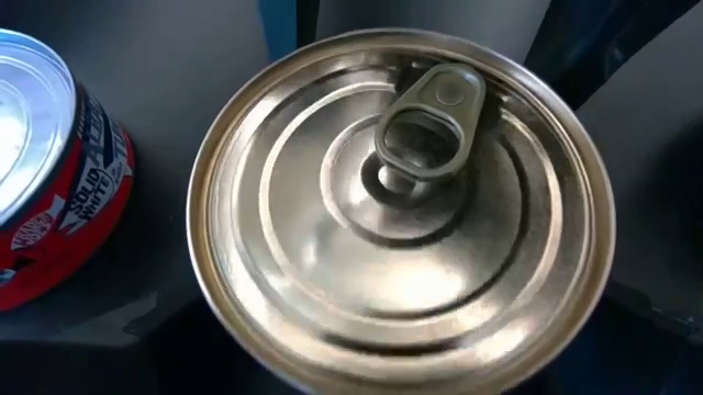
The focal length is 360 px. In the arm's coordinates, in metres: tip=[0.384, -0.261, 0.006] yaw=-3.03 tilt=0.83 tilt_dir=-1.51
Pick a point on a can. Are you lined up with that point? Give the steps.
Can: at (401, 209)
Spot straight below the gripper: (387, 262)
Error right in the picture ~ -0.001 m
Error up in the picture ~ 0.002 m
Picture right, in the arm's axes = (cos(yaw), sin(yaw)) = (cos(-3.03), sin(-3.03)) = (-0.994, -0.111)
Picture up, in the arm's axes = (-sin(yaw), cos(yaw)) = (0.111, -0.994)
Move = error right * picture right + error up * picture up = -0.001 * (-0.994, -0.111) + 0.002 * (0.111, -0.994) = (0.001, -0.002) m
Target = tip + move = (0.384, -0.261) + (0.001, -0.002) = (0.385, -0.263) m
Length of the move = sqrt(0.001**2 + (-0.002)**2) = 0.002 m
Lined up (within 0.02 m)? 0.002 < 0.02, so yes
